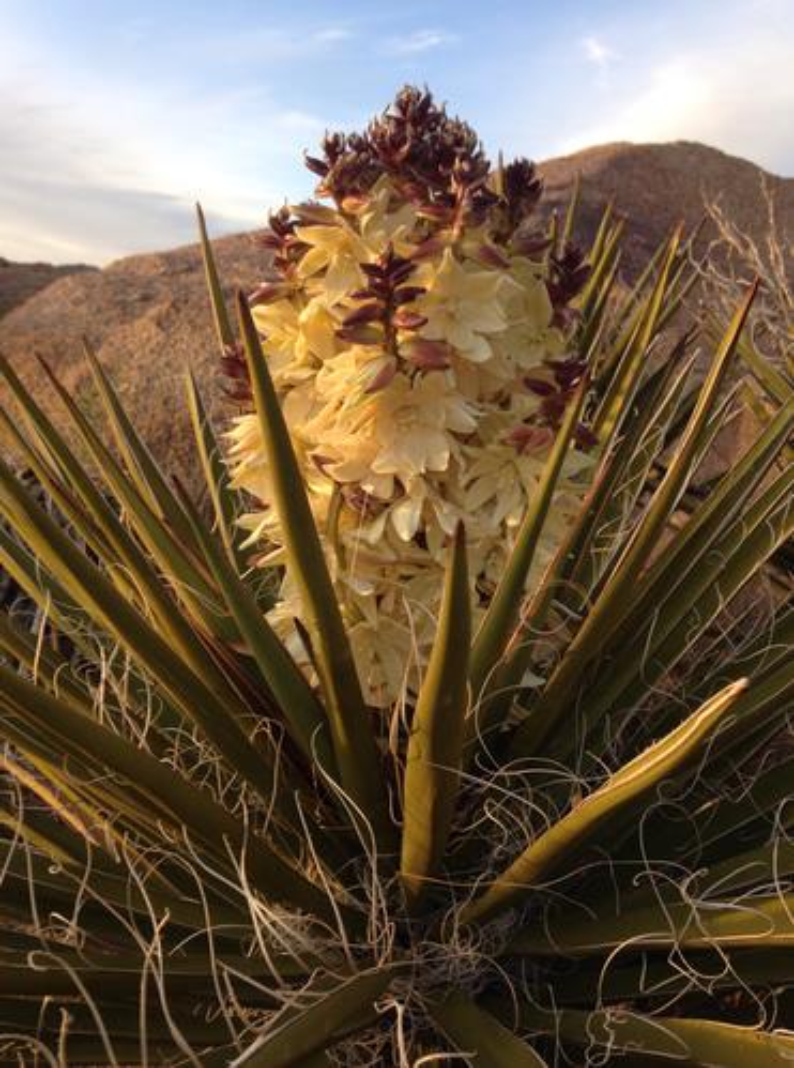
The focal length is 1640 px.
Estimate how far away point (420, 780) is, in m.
1.152
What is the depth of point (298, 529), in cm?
113.7
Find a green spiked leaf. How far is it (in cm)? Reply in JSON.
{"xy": [319, 598], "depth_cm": 115.3}
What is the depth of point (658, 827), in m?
1.375
